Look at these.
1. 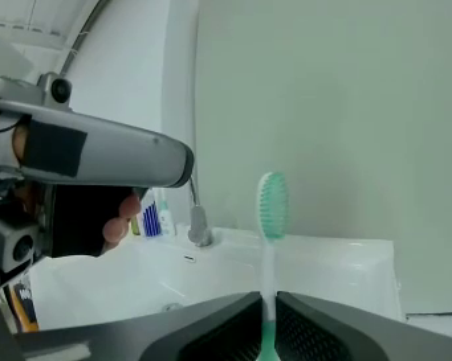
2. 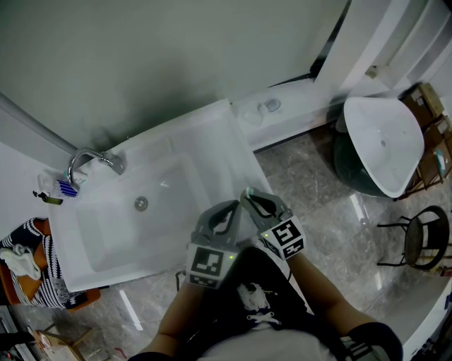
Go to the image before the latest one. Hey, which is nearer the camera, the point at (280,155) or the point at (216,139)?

The point at (280,155).

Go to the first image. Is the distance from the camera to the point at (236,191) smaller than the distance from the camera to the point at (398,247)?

No.

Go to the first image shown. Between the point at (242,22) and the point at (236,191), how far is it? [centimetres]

73.6 centimeters.

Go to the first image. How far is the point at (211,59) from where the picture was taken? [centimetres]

87.4 centimeters.

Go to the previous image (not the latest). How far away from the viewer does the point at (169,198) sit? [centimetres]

84.9 centimeters.

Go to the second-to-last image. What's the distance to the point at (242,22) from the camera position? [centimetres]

77.8 centimeters.

